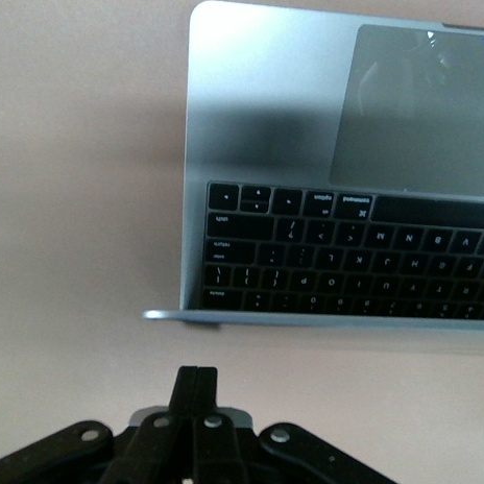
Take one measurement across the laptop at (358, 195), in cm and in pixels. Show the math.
Actual span ≈ 19.1 cm
Edge pixels: (348, 324), (373, 17)
Apparent span = √((373 − 348)² + (324 − 17)²) = 308 px
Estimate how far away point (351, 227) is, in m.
0.250
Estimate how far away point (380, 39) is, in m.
0.203
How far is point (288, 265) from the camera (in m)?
0.261
